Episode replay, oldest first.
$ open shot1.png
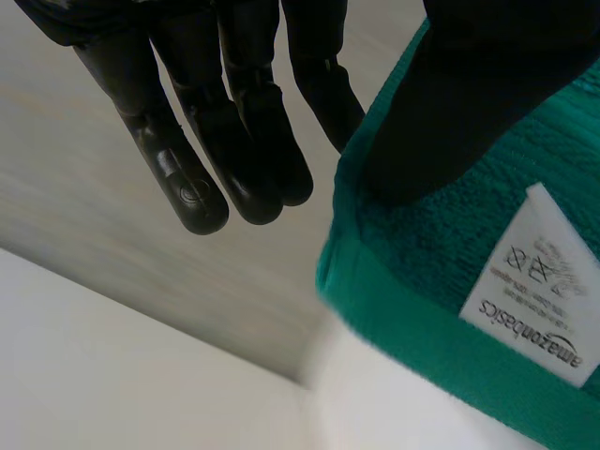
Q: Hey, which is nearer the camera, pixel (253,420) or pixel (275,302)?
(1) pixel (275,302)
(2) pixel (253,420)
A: 2
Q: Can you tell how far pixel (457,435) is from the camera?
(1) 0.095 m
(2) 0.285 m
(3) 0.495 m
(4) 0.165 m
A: 2
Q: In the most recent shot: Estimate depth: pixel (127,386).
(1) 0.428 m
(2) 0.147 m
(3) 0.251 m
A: 1
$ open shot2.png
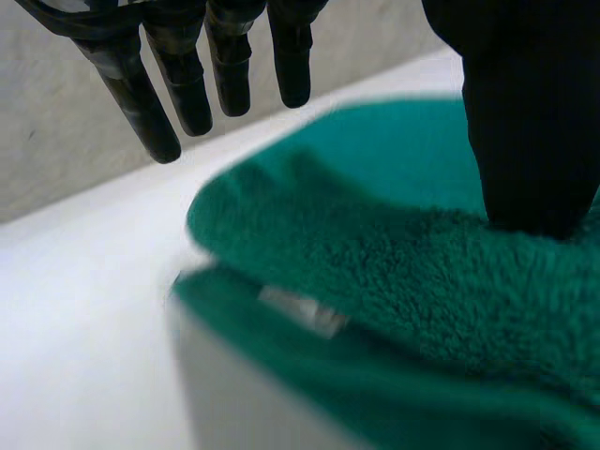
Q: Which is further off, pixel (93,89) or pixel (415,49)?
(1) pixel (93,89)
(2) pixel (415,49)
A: 2
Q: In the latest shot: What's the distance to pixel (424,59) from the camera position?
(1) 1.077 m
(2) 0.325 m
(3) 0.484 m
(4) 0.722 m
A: 4
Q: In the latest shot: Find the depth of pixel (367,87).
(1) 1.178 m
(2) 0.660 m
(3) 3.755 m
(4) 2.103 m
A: 2
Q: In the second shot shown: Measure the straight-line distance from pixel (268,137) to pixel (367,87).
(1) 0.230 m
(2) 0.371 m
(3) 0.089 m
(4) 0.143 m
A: 1
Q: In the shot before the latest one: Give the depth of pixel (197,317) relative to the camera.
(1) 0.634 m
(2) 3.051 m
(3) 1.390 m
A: 1
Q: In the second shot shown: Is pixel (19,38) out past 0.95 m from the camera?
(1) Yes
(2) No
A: 2
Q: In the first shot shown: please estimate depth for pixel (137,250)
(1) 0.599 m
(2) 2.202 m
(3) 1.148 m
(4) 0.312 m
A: 1
